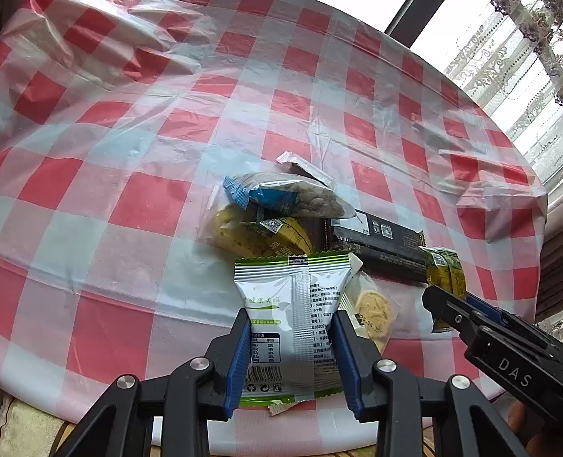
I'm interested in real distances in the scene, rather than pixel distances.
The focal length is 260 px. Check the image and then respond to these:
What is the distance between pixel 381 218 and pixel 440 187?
8.66 inches

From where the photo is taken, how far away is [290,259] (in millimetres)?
125

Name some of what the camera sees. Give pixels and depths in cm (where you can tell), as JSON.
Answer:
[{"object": "yellow packet", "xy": [263, 235]}, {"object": "white-and-green snack packet", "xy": [292, 296], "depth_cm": 11.2}, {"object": "blue-and-clear seed packet", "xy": [292, 198]}]

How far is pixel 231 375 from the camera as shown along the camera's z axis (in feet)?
0.221

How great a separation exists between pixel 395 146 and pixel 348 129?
0.297 feet

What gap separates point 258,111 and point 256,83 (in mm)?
73

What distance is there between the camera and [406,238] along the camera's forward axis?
245mm

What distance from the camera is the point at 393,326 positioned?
0.196 m

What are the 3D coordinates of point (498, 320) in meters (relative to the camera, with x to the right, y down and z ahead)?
(0.163, 0.065, 0.132)

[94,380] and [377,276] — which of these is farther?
[377,276]

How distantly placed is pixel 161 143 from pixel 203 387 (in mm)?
225

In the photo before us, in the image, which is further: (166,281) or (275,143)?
(275,143)

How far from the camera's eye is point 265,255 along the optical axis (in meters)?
0.178

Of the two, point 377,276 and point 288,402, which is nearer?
point 288,402

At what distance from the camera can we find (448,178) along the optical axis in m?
0.378

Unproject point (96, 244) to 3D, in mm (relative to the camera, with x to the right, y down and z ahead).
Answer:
(-133, 8, 150)

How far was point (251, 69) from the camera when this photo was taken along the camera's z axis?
0.340 meters

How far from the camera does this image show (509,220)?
31.3 centimetres
